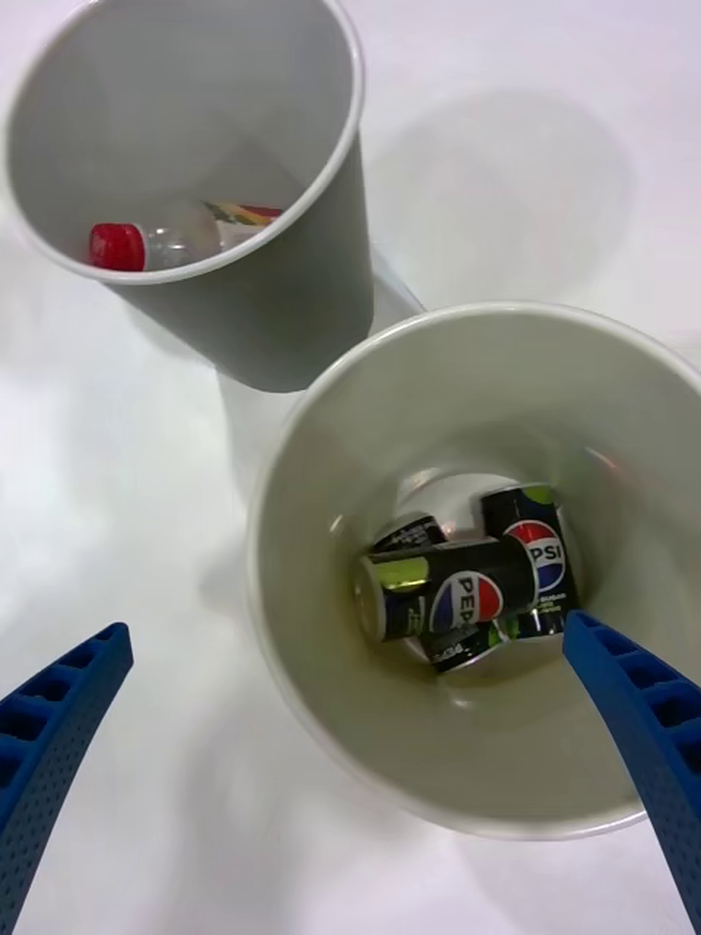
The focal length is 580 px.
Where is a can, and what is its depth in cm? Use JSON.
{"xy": [449, 586], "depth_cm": 34.3}
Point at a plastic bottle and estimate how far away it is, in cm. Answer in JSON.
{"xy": [183, 231], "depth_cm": 41.7}
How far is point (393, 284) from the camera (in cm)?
52.1
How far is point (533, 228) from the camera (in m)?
0.512
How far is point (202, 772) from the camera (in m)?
0.441
